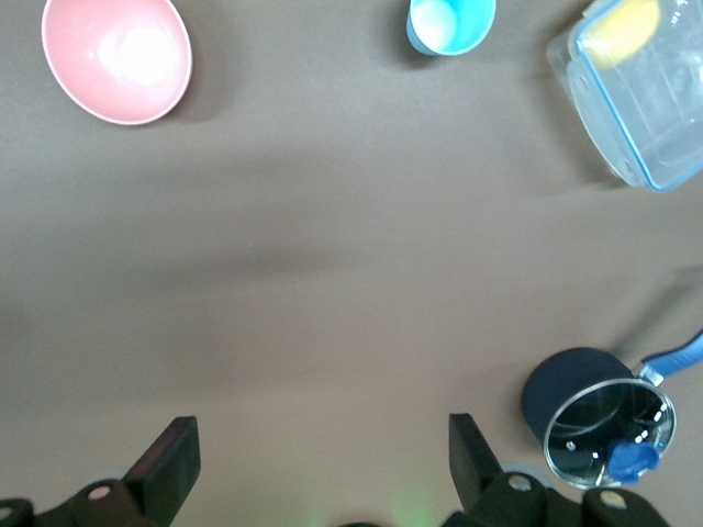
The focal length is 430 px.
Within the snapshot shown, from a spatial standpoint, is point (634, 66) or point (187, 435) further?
point (634, 66)

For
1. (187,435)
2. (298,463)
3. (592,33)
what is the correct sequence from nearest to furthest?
1. (187,435)
2. (592,33)
3. (298,463)

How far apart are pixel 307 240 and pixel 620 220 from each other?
0.399 m

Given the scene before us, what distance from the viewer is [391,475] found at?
651 mm

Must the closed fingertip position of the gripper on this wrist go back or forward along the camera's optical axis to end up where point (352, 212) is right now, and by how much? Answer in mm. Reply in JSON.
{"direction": "forward", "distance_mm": 352}

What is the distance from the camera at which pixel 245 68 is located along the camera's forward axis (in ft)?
1.504

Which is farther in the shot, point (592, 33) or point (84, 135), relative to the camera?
point (84, 135)

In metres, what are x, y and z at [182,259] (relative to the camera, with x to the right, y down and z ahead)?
(-0.211, -0.007, 0.522)

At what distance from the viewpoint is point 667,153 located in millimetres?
473

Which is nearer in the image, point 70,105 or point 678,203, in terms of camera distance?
point 70,105

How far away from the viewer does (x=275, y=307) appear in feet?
1.803

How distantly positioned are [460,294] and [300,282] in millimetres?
210

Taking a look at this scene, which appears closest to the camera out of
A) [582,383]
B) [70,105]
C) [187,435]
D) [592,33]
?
[187,435]

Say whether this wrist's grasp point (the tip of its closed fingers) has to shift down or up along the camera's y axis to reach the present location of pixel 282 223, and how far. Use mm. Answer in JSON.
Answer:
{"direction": "up", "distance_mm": 110}

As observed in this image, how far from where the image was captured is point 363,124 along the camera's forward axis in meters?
0.484

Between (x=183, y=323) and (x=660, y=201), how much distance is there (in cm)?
63.0

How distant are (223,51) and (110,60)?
0.115 metres

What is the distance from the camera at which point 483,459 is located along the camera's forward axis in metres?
0.116

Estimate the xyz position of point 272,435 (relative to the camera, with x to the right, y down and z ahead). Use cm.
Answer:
(-11.7, 24.6, 61.3)

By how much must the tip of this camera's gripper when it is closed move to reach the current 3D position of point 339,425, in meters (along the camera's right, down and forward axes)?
(-0.010, 0.172, 0.450)

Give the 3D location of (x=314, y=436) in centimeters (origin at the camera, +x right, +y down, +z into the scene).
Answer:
(-5.7, 25.0, 61.8)

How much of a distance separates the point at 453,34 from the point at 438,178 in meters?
0.155

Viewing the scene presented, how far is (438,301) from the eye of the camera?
560 mm

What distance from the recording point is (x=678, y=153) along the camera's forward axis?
469 millimetres

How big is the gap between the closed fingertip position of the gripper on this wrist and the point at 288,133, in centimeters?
38.7

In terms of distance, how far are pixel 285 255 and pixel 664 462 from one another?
27.06 inches

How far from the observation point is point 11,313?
20.91 inches
